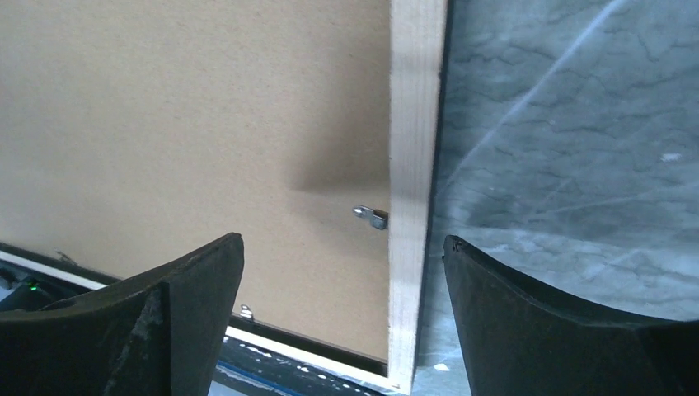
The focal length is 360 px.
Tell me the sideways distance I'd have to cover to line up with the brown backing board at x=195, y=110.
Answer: left by 0.070 m
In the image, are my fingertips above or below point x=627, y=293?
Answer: above
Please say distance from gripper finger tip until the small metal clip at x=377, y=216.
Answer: 0.025 m
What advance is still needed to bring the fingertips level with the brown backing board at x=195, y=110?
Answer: 0.057 m
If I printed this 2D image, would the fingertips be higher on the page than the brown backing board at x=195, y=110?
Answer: no
